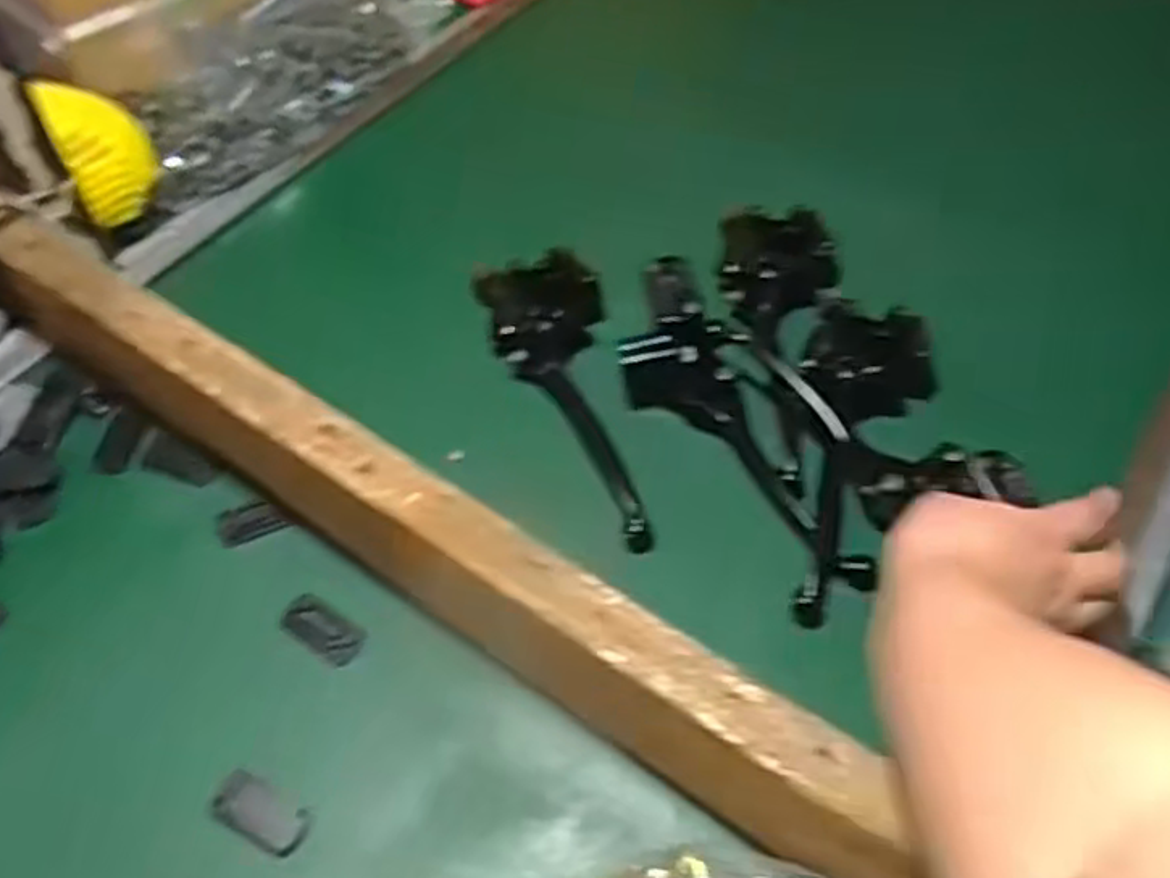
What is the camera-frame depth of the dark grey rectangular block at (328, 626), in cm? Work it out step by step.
Opposite edges: (289, 604), (358, 653)
Actual size across the line of sight ≈ 4.6 cm
Apparent size = sqrt((358 - 289)^2 + (653 - 604)^2) = 85 px
Focal length ≈ 1060 px
Distance from the camera = focal length * actual size / apparent size = 1060 * 4.6 / 85 = 57.4 cm
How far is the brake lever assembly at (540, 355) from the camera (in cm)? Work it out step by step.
Opposite edges: (546, 250), (649, 552)
Actual size across the line of sight ≈ 19.8 cm
Apparent size = sqrt((649 - 546)^2 + (552 - 250)^2) = 319 px
Distance from the camera = focal length * actual size / apparent size = 1060 * 19.8 / 319 = 65.8 cm
